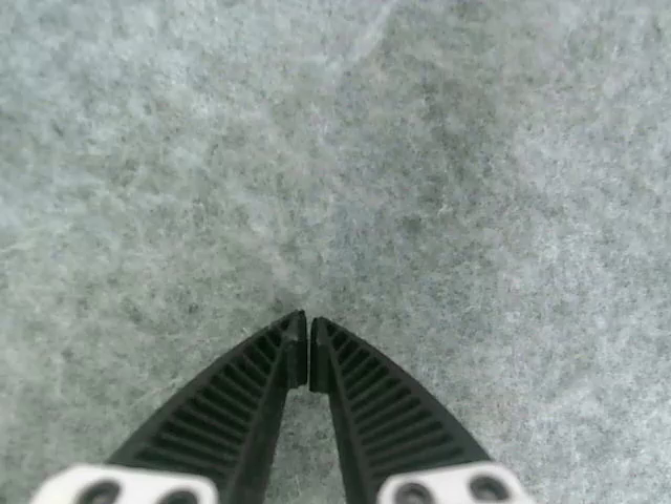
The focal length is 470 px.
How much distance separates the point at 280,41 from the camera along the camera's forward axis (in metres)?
0.13

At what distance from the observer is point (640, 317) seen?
157 mm

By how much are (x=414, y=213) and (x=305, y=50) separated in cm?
5.5

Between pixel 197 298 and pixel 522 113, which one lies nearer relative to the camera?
pixel 197 298

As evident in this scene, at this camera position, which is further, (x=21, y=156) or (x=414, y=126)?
(x=414, y=126)

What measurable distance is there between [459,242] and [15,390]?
12.3cm

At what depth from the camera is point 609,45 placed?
156 millimetres

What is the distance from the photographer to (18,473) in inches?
4.48

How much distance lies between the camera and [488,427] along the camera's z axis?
0.14 meters

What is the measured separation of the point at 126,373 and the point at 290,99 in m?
0.08

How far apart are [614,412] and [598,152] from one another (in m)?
0.08

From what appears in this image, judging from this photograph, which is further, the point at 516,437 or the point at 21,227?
the point at 516,437

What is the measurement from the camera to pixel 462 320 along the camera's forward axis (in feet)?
0.47

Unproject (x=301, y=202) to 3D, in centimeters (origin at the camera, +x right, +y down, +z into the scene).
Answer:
(-0.8, -1.2, 13.1)

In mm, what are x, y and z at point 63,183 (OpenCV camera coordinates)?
(-66, -15, 118)

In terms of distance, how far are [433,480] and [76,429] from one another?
9.1cm

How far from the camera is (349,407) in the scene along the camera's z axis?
0.09m

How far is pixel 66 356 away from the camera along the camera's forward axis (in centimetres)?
11.7

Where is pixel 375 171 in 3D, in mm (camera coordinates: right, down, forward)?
(13, -21, 137)

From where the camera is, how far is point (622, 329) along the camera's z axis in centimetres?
15.5
